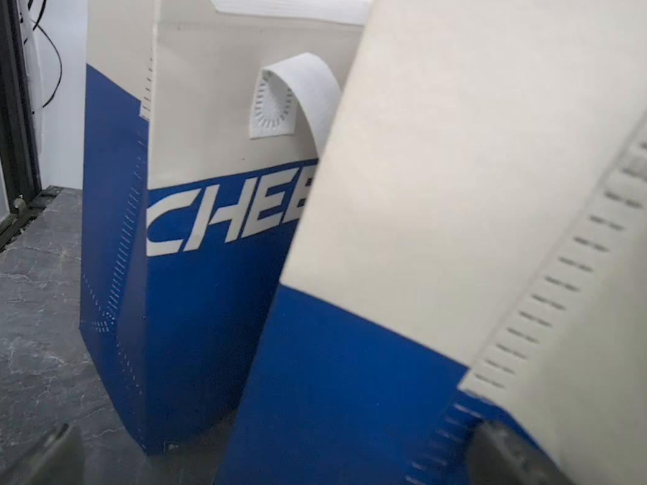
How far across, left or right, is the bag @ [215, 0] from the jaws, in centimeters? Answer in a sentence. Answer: I need to move sideways to line up with the bag @ [215, 0], and the move is 1.9cm to the left.
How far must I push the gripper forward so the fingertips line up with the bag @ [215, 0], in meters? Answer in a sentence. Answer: The bag @ [215, 0] lies ahead of the gripper tips, along the gripper axis, by 0.086m.
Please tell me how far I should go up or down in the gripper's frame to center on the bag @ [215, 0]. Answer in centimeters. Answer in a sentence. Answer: The up/down offset of the bag @ [215, 0] from the tool axis, in the end effector's frame, is 8.3cm up.
